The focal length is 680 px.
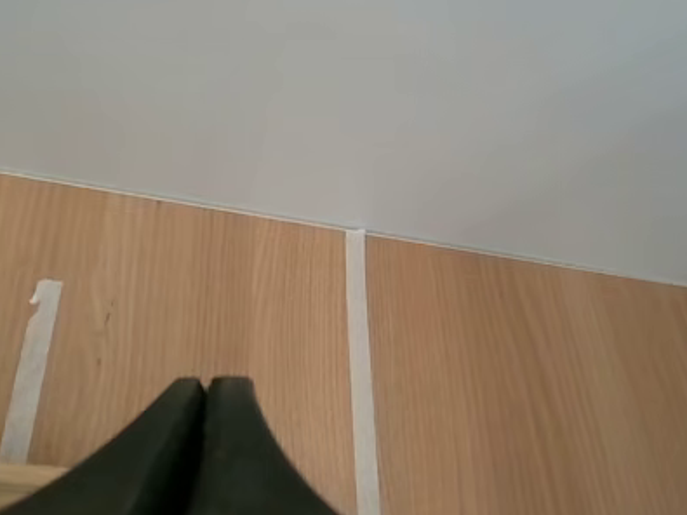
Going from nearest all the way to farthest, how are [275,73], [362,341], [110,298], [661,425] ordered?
1. [275,73]
2. [110,298]
3. [362,341]
4. [661,425]

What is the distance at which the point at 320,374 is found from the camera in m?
0.358

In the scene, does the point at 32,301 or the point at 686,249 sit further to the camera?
the point at 686,249

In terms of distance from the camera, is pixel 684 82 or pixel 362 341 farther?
pixel 362 341

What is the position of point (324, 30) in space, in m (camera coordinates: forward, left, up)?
(0.274, 0.008, 0.094)

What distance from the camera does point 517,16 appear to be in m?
0.272

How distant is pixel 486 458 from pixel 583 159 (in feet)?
0.542

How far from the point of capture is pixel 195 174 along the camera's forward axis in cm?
35.9

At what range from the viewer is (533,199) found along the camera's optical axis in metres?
0.388

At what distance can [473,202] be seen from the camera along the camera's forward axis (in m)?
0.390

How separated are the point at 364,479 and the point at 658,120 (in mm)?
225

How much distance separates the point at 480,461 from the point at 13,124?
0.296m

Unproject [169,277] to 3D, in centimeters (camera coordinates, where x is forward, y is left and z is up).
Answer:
(35.4, 9.3, -1.1)

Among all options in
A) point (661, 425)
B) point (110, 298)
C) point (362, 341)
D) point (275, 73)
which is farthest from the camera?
point (661, 425)

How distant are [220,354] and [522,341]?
18.4 cm

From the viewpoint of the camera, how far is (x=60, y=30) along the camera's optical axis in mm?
267

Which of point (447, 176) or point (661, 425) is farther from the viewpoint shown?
point (661, 425)

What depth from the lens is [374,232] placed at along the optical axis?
414 mm

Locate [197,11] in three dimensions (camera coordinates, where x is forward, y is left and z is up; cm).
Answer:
(26.2, 5.9, 9.9)

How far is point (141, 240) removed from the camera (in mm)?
358

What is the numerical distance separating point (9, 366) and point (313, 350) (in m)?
0.151

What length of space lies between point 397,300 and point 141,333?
0.483 ft

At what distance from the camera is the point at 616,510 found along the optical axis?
15.00 inches
